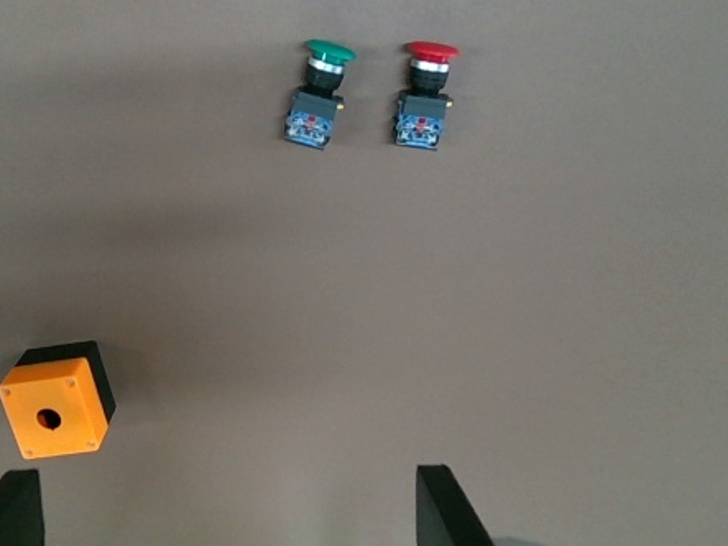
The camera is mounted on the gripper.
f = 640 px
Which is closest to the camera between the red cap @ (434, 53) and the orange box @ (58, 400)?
red cap

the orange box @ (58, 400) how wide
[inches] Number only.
3.6

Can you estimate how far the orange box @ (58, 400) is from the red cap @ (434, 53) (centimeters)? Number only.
42.0

